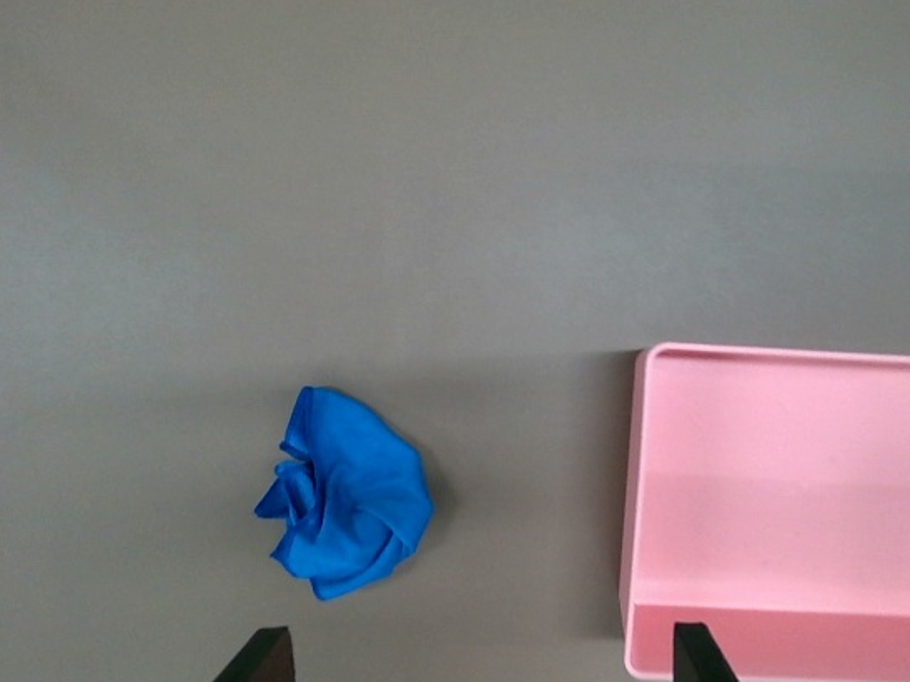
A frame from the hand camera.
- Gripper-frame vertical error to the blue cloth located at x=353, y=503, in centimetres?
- Down 6.5 centimetres.
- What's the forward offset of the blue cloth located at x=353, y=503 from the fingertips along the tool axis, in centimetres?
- About 35.8 centimetres.
